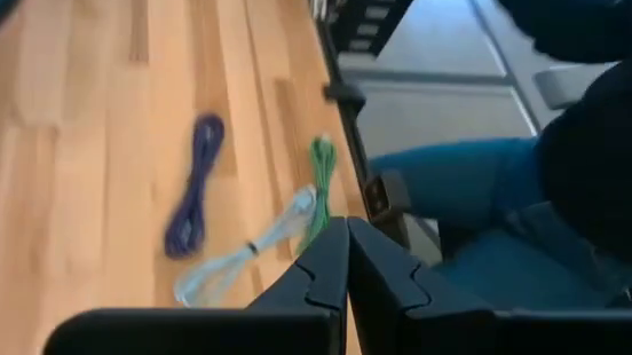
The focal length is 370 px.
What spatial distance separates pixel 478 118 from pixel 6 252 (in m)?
1.793

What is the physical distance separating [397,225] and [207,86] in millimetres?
283

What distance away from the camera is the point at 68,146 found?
1.243 ft

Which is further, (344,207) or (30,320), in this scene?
(344,207)

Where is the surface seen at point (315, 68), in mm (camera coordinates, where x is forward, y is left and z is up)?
(520, 1, 154)

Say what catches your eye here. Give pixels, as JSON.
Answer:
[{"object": "person", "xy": [540, 180]}]

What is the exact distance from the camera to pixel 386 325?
0.068 m

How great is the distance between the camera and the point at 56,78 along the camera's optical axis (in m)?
0.406

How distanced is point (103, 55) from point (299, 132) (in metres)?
0.250

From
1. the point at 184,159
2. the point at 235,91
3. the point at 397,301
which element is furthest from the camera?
the point at 235,91

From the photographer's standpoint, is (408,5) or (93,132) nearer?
(93,132)

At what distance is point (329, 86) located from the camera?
0.505 metres

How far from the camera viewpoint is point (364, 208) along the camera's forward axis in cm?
44.4

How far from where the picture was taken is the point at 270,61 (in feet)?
1.648

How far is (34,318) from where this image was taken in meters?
0.311

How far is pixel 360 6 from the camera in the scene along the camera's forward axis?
683 millimetres

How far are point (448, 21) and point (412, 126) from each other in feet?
2.688

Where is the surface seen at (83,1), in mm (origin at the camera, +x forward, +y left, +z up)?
(458, 294, 222)
